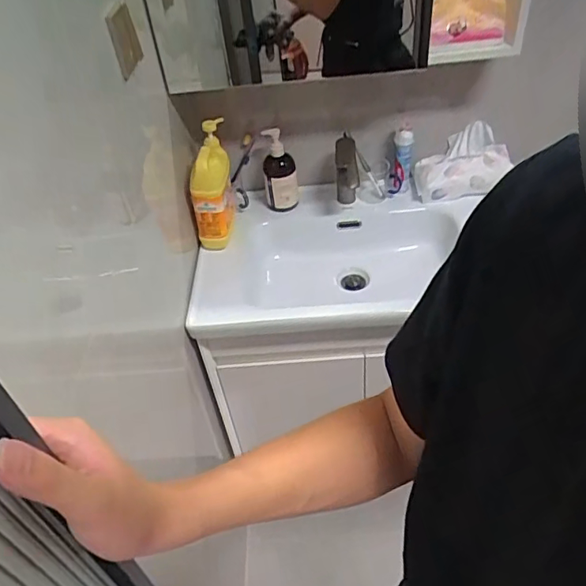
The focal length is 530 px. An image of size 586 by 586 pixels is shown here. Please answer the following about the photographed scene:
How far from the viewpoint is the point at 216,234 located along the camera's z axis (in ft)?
3.798

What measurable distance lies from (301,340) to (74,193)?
1.899 ft

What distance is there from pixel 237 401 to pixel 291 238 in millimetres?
414

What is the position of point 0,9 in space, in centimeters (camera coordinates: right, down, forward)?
(-33.2, -32.1, 59.6)

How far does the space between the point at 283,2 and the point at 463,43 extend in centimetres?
133.3

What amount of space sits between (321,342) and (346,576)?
73.7 cm

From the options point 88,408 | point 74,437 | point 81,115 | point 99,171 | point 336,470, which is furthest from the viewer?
point 88,408

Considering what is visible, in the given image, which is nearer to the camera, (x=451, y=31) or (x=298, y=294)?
(x=451, y=31)

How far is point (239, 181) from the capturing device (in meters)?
1.262

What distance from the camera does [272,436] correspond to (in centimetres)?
138.1

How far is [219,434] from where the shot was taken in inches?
54.07

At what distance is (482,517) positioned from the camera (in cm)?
35.6

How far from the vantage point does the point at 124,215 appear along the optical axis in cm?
126.5

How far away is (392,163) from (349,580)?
1095mm

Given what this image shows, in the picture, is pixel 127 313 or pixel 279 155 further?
pixel 127 313

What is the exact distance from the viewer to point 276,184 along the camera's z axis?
1228 millimetres

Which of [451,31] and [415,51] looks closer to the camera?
[451,31]

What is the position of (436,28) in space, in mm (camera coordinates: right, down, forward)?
(261, -482, 956)

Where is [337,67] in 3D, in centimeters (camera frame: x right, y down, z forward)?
(8.7, -44.1, 102.8)

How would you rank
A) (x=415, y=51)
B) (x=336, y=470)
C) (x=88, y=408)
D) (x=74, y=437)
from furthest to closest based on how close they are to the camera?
(x=415, y=51) > (x=88, y=408) > (x=336, y=470) > (x=74, y=437)

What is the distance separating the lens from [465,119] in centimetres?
124.9

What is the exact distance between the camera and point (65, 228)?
1.232m

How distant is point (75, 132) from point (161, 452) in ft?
2.737
